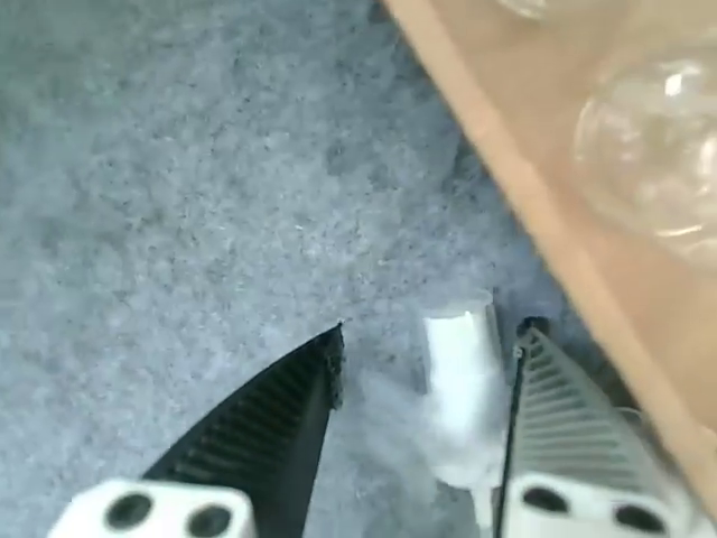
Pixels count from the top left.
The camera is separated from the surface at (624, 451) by 7.9 cm.
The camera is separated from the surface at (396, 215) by 12.1 cm.
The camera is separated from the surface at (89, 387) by 15.2 cm.
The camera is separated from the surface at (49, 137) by 13.2 cm.
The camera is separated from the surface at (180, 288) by 13.7 cm.
